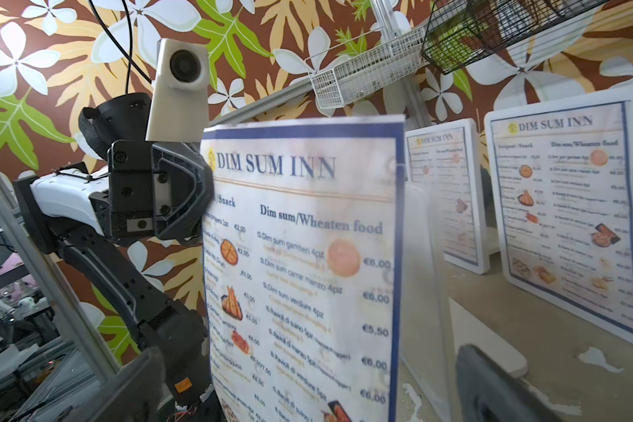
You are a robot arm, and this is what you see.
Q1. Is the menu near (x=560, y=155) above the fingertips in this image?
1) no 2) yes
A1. 2

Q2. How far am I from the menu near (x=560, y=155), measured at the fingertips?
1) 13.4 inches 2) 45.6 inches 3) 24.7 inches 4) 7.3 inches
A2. 1

